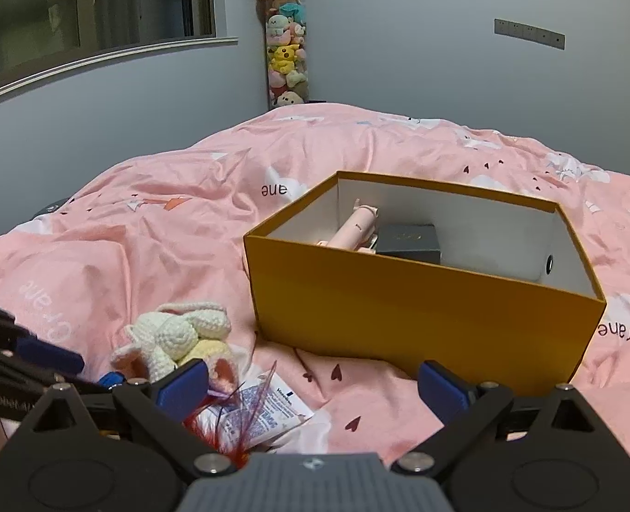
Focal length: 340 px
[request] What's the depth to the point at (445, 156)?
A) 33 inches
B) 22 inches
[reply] B) 22 inches
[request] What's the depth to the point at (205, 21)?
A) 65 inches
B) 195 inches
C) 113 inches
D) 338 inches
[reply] A) 65 inches
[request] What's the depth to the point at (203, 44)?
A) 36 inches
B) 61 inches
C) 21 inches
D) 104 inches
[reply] B) 61 inches
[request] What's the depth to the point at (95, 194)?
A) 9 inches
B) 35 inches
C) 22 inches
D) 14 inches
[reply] C) 22 inches
